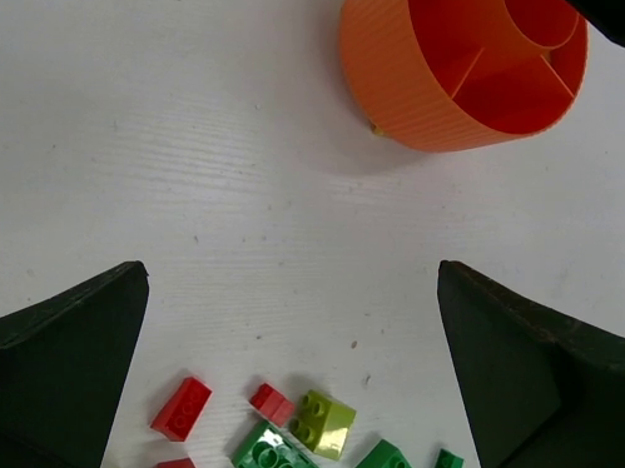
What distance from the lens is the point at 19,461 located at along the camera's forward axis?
0.285ft

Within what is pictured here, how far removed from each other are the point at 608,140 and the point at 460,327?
1.442 feet

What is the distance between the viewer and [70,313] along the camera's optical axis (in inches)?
4.12

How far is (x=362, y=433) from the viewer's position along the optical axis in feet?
1.129

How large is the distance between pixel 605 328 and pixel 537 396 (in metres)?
0.449

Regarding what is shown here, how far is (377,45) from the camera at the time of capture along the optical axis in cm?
28.3

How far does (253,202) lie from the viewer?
0.312m

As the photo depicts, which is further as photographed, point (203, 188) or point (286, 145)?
point (286, 145)

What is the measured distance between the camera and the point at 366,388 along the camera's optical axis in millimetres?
347

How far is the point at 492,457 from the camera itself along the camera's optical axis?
11.0cm

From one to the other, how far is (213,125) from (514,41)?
17.9 cm

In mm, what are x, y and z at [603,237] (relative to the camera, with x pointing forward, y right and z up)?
(466, 277, -3)

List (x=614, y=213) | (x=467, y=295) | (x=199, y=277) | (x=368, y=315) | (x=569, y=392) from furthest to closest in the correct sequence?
(x=614, y=213) → (x=368, y=315) → (x=199, y=277) → (x=467, y=295) → (x=569, y=392)

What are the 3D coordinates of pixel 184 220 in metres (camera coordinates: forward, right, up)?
(0.293, -0.077, 0.008)

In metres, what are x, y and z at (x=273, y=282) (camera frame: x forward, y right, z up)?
(0.317, -0.025, -0.031)

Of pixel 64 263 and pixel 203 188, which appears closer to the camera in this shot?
pixel 64 263

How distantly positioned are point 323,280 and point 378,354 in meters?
0.069

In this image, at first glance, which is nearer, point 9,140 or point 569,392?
point 569,392

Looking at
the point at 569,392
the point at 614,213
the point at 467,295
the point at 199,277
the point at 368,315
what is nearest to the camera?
the point at 569,392

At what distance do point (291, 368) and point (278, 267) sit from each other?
0.067 meters

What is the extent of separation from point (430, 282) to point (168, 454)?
214 millimetres

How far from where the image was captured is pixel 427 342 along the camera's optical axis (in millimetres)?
371

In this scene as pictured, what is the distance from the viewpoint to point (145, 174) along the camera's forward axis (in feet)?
0.930
